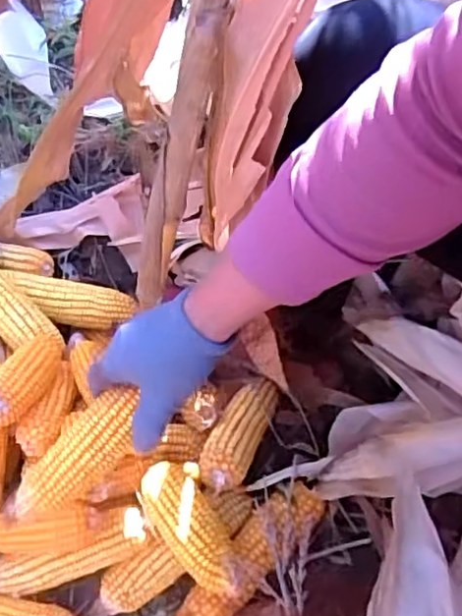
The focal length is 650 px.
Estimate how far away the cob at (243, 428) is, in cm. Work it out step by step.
Endpoints: (264, 378), (213, 490)
Actual size ~ 13.2 cm
Size in pixels = sqrt((264 - 213)**2 + (490 - 378)**2) = 123 px
Distance = focal length * actual size / size in pixels = 650 * 13.2 / 123 = 69.8 cm
